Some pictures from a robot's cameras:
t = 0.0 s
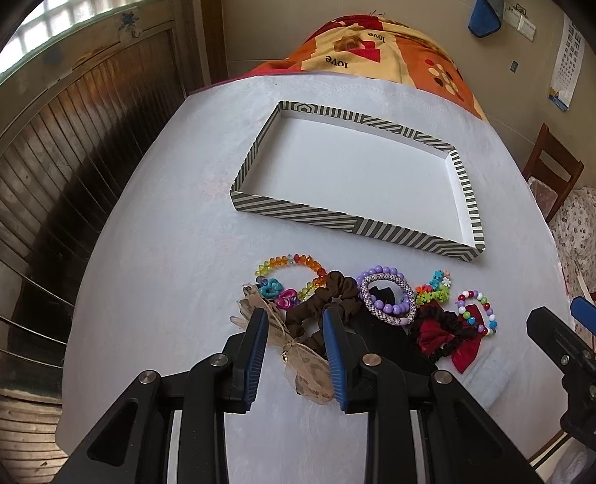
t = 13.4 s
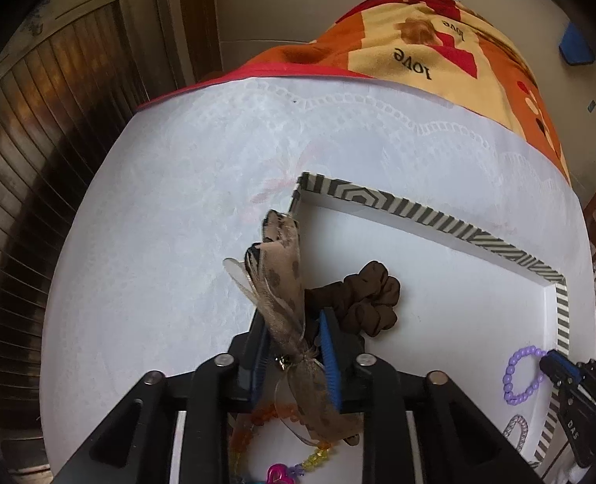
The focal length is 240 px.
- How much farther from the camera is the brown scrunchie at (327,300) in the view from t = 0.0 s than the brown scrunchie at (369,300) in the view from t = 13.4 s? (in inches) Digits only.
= 2.7
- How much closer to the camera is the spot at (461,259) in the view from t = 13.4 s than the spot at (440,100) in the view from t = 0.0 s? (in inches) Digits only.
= 9.1
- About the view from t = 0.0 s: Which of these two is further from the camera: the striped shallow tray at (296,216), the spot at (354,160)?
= spot at (354,160)
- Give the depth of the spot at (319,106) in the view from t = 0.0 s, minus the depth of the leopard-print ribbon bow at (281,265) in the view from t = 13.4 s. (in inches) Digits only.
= 10.0
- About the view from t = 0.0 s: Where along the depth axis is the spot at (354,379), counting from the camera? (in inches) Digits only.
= 2.7
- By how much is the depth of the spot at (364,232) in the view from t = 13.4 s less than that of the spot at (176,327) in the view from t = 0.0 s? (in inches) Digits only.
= 1.3
